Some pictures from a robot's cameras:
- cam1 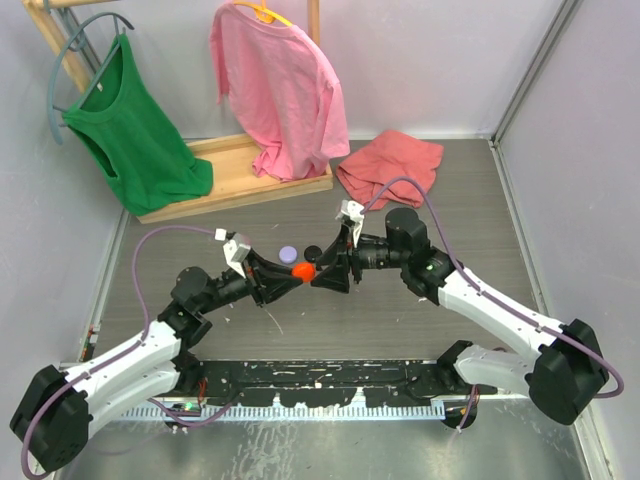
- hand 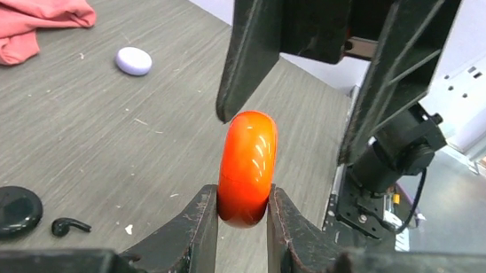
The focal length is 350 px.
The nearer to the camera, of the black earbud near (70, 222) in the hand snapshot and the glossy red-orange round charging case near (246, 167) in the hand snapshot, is the glossy red-orange round charging case.
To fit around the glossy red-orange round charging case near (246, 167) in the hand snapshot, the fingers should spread 2.0 cm.
